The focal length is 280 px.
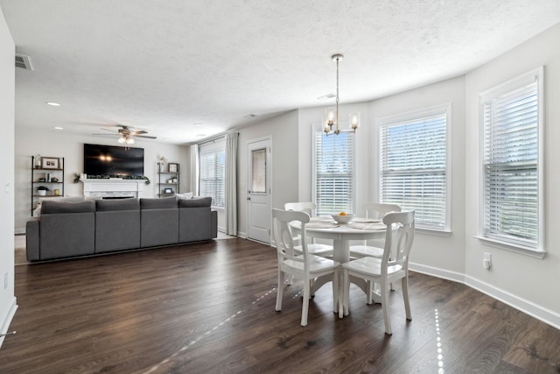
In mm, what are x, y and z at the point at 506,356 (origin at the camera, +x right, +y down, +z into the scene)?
(1561, 1172, 1959)

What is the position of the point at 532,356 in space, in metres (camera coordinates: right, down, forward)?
(1.76, 1.17, 1.97)

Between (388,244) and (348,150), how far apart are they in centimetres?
271

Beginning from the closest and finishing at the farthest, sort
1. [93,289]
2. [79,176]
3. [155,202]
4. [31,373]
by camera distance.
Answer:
[31,373] < [93,289] < [155,202] < [79,176]

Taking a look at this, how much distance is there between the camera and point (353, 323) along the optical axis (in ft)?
7.93

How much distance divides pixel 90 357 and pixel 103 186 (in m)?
7.09

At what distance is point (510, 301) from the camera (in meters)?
2.85

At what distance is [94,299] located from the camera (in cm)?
293

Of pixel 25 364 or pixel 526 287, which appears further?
pixel 526 287

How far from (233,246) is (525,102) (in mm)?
4738

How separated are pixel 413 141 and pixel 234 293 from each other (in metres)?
3.16

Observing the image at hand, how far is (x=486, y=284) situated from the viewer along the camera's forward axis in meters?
3.18

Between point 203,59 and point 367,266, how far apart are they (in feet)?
9.01

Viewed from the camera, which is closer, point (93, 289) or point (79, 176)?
point (93, 289)

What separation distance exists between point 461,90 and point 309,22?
2.33 meters

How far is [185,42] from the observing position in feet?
9.13

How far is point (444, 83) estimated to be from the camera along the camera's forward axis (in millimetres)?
3715

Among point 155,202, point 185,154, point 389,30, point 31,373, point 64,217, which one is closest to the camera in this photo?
point 31,373

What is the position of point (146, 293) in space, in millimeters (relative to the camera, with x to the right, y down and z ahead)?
(-1447, 1158, 3078)

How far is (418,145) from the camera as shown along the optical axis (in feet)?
13.1

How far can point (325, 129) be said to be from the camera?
10.0 ft

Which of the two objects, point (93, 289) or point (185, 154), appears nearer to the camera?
point (93, 289)

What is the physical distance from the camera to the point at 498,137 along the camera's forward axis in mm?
3090
